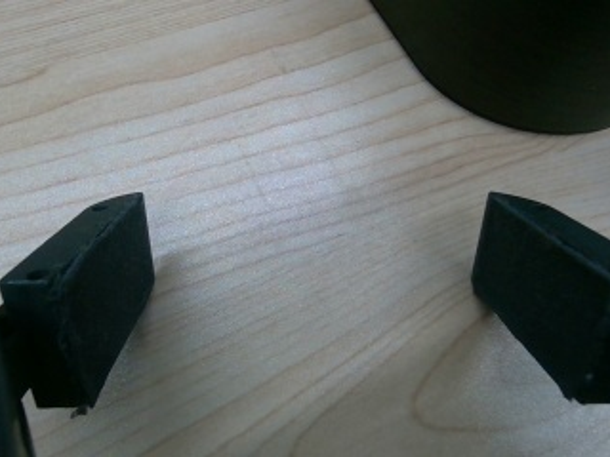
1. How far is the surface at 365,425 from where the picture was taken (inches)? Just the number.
3.5
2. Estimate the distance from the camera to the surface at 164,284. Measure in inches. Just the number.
3.9
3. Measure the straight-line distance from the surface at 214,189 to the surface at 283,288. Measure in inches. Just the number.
1.3
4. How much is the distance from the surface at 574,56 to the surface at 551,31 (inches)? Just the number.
0.3
